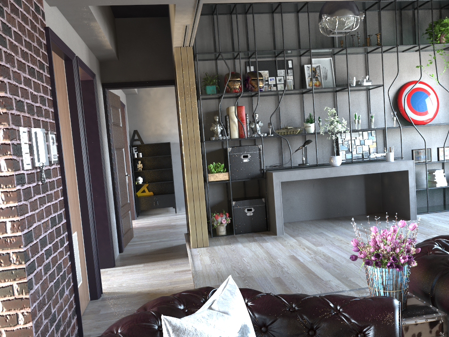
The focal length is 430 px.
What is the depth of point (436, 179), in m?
6.95
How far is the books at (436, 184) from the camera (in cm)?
696.1
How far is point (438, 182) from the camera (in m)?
6.95
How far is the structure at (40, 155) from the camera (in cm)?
294.9
